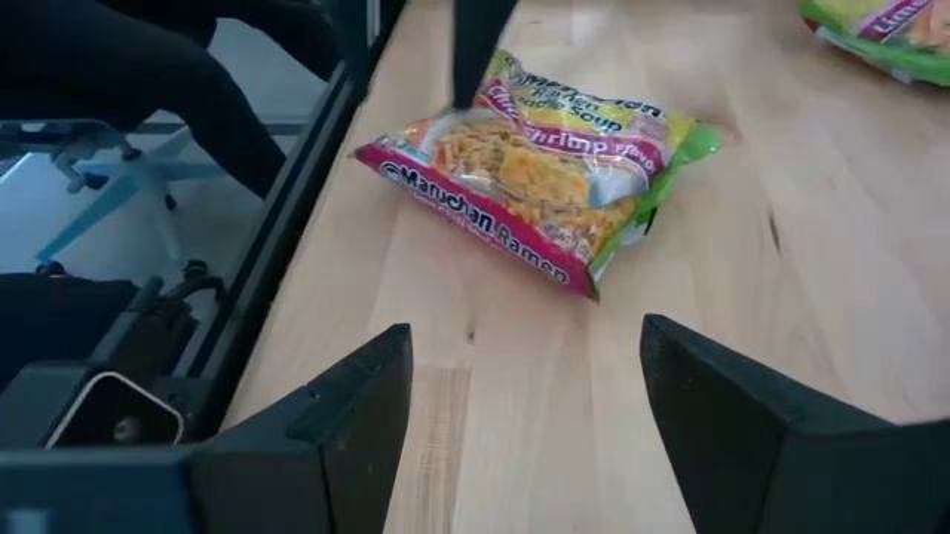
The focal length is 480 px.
Operator: Judged from the camera's view, is the sentence 'the green packet at [892, 31] is not on the gripper's left' false or true?
Robot: true
Operator: To carry something from the yellow Maruchan packet at [542, 168] over to the green packet at [892, 31], which direction in the camera image does the arm travel, right or left?
Robot: right
